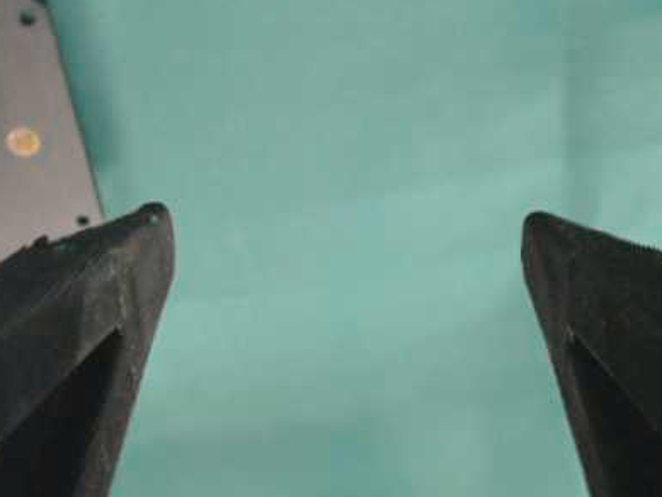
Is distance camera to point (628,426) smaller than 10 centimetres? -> nope
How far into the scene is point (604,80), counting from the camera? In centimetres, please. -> 43.5 centimetres
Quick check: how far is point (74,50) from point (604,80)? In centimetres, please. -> 20.7 centimetres
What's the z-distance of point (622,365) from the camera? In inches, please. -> 5.3 inches
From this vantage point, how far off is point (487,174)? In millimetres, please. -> 450 millimetres
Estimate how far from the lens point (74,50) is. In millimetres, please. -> 403 millimetres
